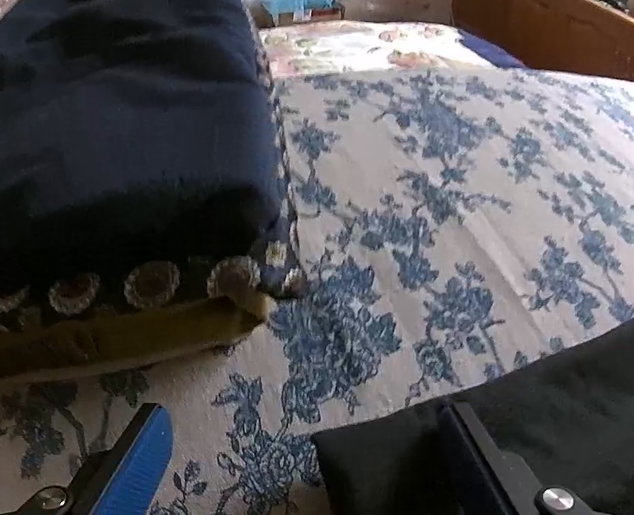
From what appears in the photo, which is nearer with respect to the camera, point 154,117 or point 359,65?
point 154,117

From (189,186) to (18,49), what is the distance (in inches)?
6.54

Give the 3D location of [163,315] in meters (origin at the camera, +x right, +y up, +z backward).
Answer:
(-0.043, -0.016, -0.119)

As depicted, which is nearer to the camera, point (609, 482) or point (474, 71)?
point (609, 482)

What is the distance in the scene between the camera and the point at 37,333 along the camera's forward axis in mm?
103

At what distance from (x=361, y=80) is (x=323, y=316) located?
21.6cm

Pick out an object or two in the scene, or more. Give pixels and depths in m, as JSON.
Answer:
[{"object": "blue floral cover", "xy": [493, 194], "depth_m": 0.210}]

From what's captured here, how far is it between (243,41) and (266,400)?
0.150 metres

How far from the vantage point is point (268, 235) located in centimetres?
11.8

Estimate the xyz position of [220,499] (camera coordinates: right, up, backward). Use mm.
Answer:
(-27, -67, -108)

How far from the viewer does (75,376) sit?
0.430 feet

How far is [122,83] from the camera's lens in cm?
15.0

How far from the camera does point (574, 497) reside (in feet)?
0.211

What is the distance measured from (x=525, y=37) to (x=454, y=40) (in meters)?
0.587

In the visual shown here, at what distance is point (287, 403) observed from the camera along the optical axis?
130 mm

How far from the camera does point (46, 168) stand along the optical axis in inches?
4.15

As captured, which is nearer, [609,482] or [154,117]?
[609,482]

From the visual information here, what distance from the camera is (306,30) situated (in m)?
1.197
